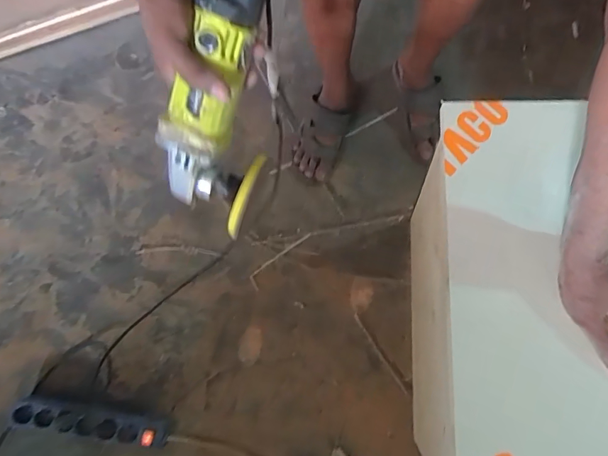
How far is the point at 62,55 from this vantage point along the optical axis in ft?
3.91

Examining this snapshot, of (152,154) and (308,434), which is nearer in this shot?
(308,434)

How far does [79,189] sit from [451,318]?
0.95 metres

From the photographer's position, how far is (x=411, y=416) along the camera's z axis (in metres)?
0.85

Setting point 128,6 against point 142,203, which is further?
point 128,6

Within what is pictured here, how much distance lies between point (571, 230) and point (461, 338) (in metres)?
0.15

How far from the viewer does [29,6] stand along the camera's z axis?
47.21 inches

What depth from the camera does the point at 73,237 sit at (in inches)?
41.88

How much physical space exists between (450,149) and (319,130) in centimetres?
51.2

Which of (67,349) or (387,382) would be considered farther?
(67,349)

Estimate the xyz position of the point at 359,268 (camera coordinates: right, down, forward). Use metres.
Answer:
(0.126, 0.089, 0.933)

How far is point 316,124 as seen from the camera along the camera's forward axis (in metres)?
0.96

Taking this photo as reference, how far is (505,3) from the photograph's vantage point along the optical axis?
104.2 centimetres

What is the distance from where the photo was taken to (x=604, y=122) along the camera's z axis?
300 mm

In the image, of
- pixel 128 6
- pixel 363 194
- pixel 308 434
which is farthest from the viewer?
pixel 128 6

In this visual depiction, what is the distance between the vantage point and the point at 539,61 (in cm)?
99.9

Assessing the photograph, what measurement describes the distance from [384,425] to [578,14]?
109.1cm

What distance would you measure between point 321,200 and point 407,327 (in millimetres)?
340

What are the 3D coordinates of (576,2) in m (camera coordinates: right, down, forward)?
(0.693, -0.573, 1.021)

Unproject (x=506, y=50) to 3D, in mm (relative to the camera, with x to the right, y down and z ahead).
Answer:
(502, -438, 1013)

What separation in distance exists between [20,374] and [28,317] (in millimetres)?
122

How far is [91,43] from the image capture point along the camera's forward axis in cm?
115.8

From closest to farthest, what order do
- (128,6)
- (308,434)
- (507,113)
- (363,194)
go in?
(507,113), (308,434), (363,194), (128,6)
